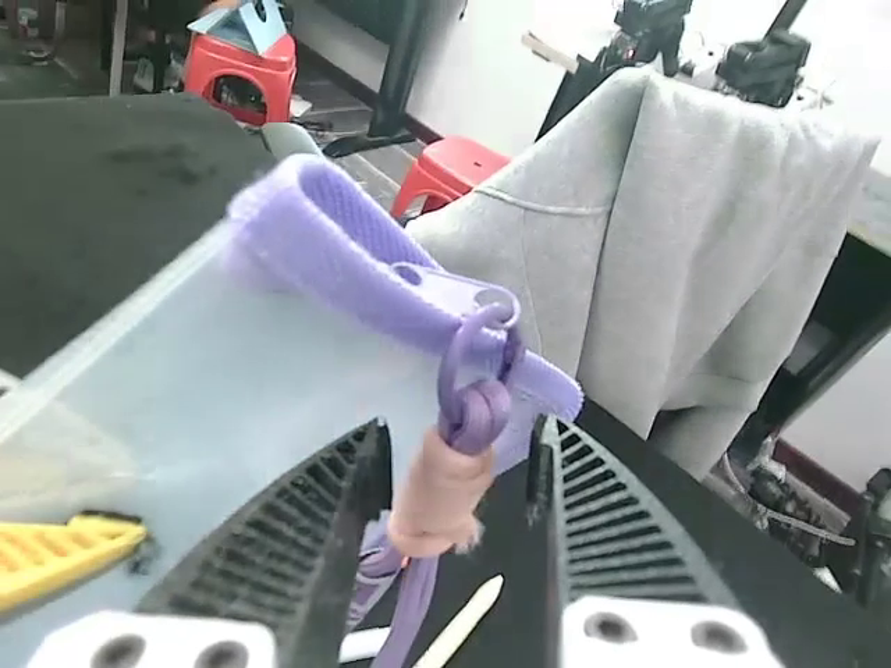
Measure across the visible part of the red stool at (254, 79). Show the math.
Actual span: about 25.9 cm
Edges: (185, 78), (292, 80)
Span in pixels = sqrt((292 - 185)^2 + (80 - 78)^2) = 107 px
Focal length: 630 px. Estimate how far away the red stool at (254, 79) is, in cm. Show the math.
Depth = focal length * actual span / span in pixels = 630 * 25.9 / 107 = 152.5 cm
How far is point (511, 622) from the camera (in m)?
0.37
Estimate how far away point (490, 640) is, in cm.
35.5
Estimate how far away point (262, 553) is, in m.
0.09
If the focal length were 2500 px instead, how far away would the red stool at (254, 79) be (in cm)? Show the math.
Depth = focal length * actual span / span in pixels = 2500 * 25.9 / 107 = 605.1 cm
